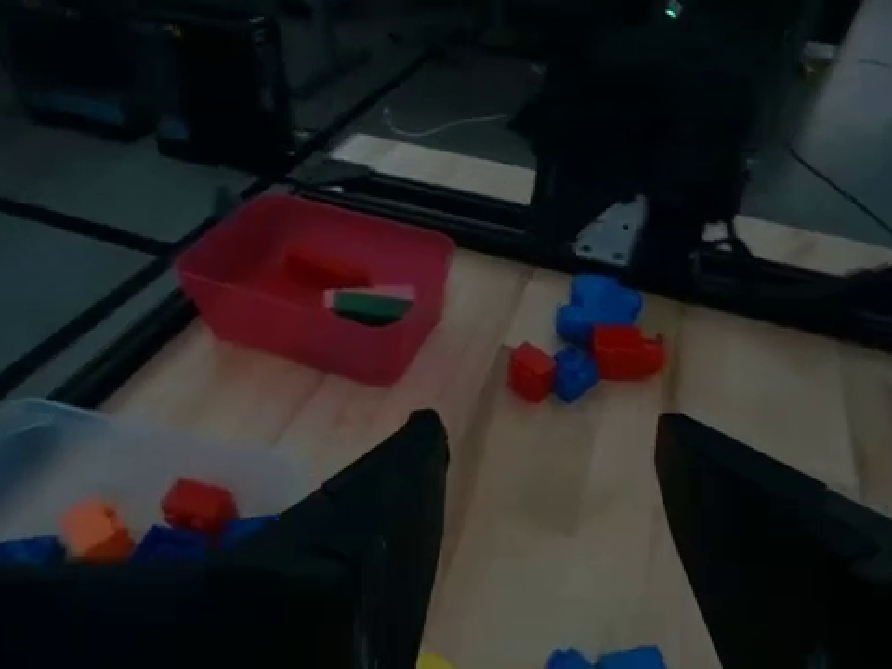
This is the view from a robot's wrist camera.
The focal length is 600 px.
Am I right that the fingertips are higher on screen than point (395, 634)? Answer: Yes.
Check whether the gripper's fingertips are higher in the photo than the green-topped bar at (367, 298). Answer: No.
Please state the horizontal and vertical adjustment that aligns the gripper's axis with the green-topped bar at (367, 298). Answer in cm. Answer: Left: 12.3 cm; down: 7.9 cm.
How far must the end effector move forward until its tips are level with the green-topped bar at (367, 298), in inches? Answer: About 14.6 in.
